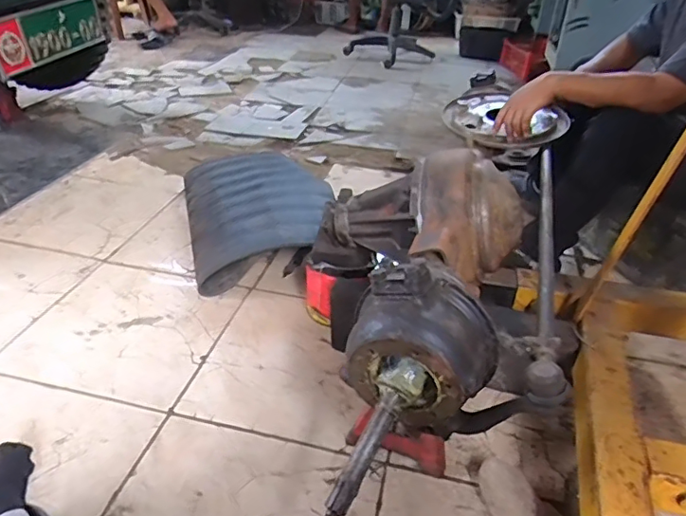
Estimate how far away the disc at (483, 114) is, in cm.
138.9
